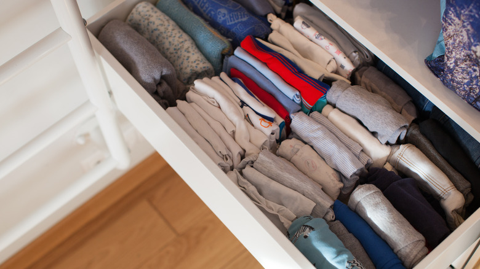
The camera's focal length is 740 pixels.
- Please tell me the depth of the rolled clothing at (410, 204) as seen from the camera. Measure in m.
- about 1.26 m
- So how far is the rolled clothing at (410, 204) from the rolled gray sweater at (368, 110) (m)?
- about 0.19 m
- how far away is the knitted gray garment at (143, 62) from the camera in this shot
Measure in m.
- about 1.37 m
